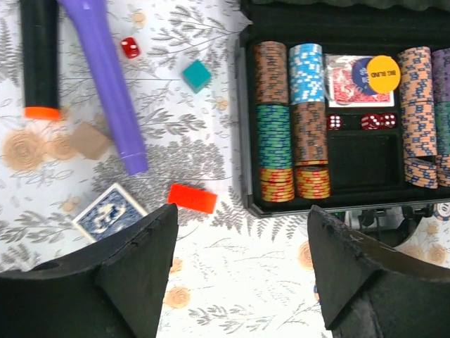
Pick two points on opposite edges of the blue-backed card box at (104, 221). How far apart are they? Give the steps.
True span ≈ 6.5 cm
Edge pixels: (87, 237), (132, 197)
Span in pixels = √((132 − 87)² + (237 − 197)²) = 60 px
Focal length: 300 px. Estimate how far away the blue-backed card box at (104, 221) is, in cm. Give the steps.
Depth = focal length × true span ÷ span in pixels = 300 × 6.5 ÷ 60 = 32.5 cm
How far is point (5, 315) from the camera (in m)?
0.047
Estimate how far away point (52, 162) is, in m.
0.342
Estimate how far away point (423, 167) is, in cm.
37.5
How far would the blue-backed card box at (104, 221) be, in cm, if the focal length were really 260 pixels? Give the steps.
Depth = focal length × true span ÷ span in pixels = 260 × 6.5 ÷ 60 = 28.2 cm
